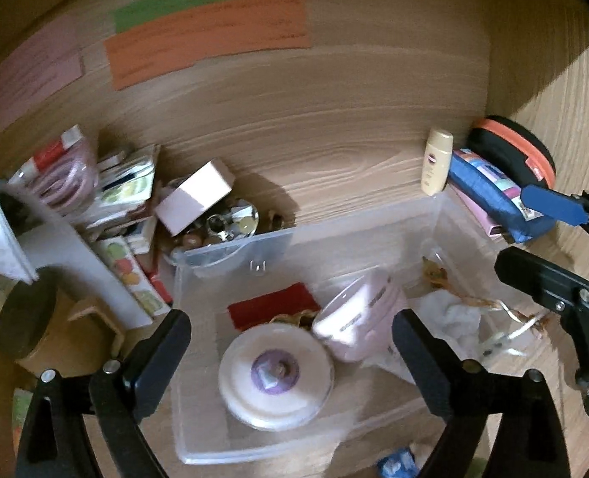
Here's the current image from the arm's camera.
range the surface at (170, 412) to the surface at (411, 91): 0.45 m.
viewer distance to the surface at (357, 223): 0.23 m.
range to the surface at (170, 412): 0.17 m.
